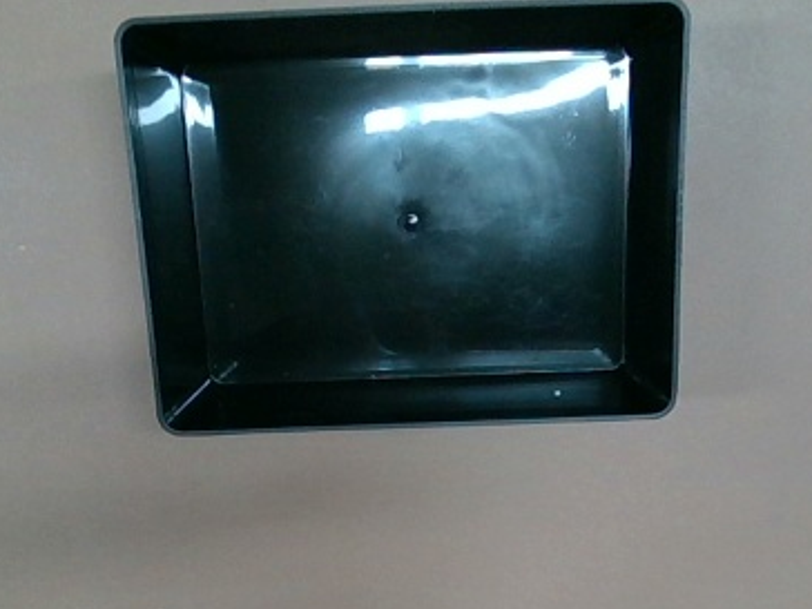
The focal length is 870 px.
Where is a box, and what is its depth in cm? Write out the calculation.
Pixel: (656, 219)
Edge pixels: (139, 227), (680, 206)
Span in the image = sqrt((680 - 139)^2 + (227 - 206)^2) = 541 px
Actual span: about 32.6 cm
Distance = focal length * actual span / span in the image = 870 * 32.6 / 541 = 52.4 cm
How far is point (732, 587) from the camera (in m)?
0.666
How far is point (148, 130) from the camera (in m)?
0.522
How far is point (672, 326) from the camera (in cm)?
52.7
